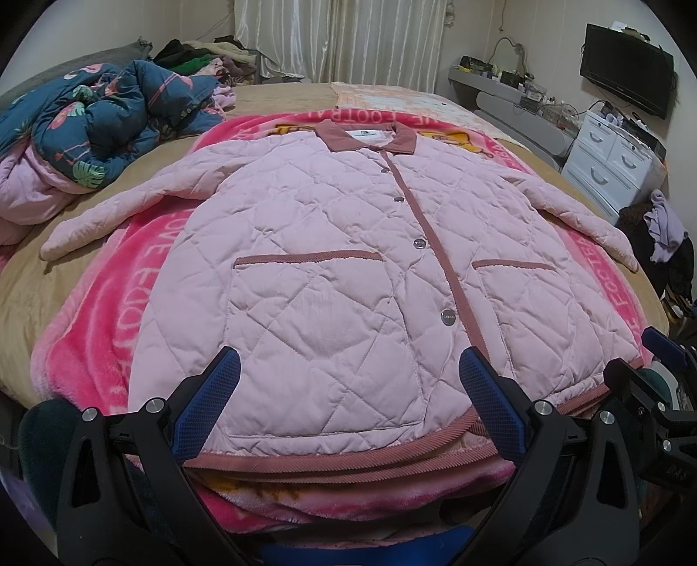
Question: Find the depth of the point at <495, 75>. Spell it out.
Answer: One thousand eight hundred twenty-two millimetres.

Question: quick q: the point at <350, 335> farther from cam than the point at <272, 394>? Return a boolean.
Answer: True

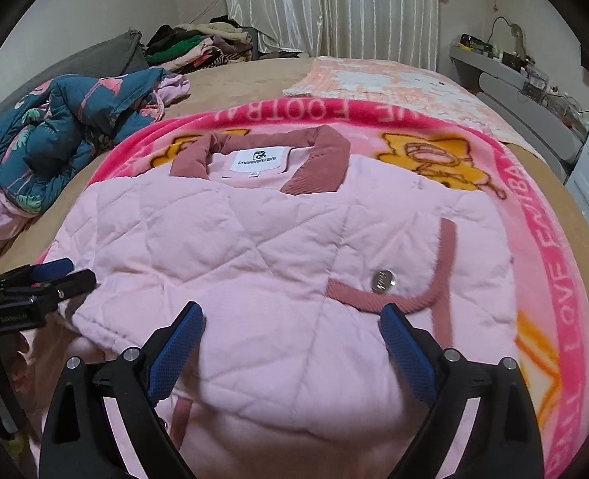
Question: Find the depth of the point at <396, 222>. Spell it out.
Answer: One hundred forty-three millimetres.

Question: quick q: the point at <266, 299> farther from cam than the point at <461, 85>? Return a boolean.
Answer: False

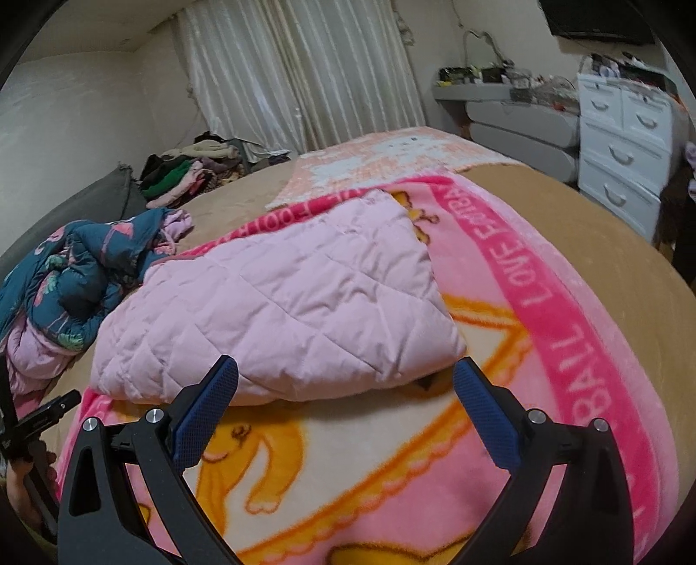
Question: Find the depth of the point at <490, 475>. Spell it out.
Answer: One hundred forty-eight millimetres.

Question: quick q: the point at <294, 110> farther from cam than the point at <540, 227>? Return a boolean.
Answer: True

